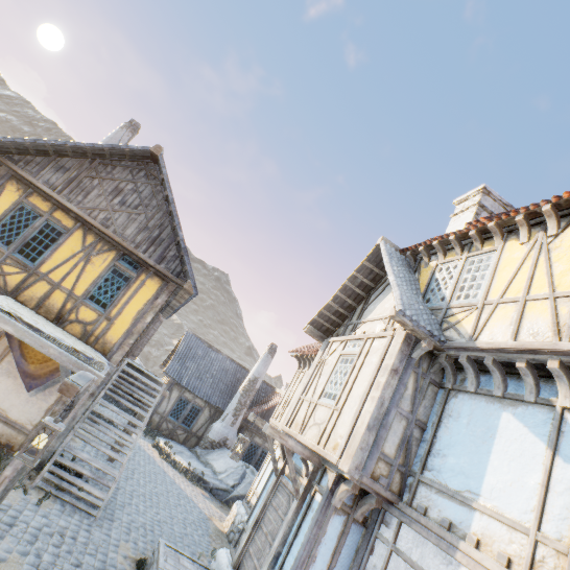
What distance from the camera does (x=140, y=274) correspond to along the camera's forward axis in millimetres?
10067

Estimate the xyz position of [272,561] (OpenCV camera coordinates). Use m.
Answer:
(-0.25, 5.34, 6.80)

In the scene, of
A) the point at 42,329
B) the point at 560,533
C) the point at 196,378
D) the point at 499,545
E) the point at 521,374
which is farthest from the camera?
the point at 196,378

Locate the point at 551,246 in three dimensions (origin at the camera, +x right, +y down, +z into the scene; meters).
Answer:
(4.85, -0.71, 6.28)

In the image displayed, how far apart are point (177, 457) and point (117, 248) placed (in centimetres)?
1197

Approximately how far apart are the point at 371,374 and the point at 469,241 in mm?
4028

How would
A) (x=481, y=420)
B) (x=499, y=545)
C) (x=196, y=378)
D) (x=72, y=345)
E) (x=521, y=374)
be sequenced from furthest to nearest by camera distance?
(x=196, y=378) > (x=72, y=345) > (x=481, y=420) > (x=521, y=374) > (x=499, y=545)

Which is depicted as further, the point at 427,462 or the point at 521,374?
the point at 427,462

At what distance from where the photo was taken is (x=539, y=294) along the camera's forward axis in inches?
231

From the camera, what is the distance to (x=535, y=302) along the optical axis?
5.89m

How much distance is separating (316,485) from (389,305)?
15.1 feet

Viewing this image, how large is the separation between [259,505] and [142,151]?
10.4 m

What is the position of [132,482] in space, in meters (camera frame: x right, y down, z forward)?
(-5.23, 6.71, 11.57)

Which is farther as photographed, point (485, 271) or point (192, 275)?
point (192, 275)

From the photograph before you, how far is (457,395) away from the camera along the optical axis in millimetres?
6790

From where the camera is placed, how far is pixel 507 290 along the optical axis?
6504 mm

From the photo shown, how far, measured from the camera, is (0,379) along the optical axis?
846 centimetres

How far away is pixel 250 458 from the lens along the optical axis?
20981mm

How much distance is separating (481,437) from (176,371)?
17.9 m

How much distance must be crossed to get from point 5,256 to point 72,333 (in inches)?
108

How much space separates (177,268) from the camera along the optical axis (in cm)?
1031

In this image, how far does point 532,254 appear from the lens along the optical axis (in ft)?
21.4
